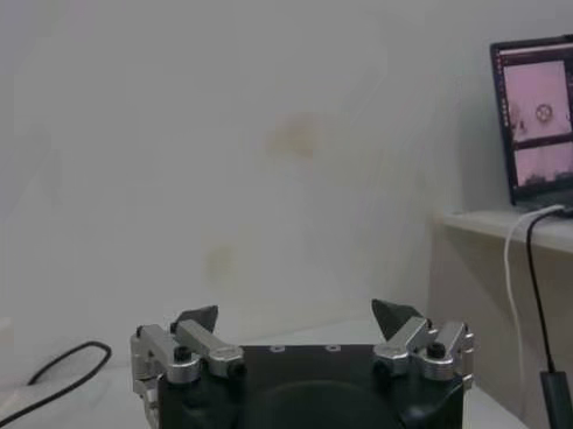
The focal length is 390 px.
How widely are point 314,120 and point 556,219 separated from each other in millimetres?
373

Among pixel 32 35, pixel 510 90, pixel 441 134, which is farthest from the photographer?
pixel 441 134

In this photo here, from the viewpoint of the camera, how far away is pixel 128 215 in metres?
0.594

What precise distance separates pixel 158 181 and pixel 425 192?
0.460m

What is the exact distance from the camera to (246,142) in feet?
2.034

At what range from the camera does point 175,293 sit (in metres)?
0.618

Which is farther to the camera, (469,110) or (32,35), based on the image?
(469,110)

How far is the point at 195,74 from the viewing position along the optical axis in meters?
0.594

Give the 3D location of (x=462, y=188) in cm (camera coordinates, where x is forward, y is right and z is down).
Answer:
(70.9, 32.2, -4.8)

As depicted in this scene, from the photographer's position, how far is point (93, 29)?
1.838ft

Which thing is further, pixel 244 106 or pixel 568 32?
pixel 568 32

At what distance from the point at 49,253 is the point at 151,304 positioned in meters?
0.172

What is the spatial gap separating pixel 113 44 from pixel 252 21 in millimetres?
213

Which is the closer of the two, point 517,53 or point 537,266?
point 517,53

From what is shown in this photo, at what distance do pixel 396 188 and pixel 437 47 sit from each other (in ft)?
0.833

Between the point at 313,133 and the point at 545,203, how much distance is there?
0.385m

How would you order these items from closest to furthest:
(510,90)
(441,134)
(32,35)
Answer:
(32,35), (510,90), (441,134)

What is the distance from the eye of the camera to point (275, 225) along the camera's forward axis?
0.642m

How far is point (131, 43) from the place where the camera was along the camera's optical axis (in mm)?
572

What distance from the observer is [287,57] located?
0.621 meters

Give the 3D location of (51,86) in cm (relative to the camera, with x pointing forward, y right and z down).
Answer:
(55.6, -34.4, -18.7)

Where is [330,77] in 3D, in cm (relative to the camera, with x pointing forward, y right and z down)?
(63.9, 7.3, -22.6)

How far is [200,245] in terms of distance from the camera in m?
0.620
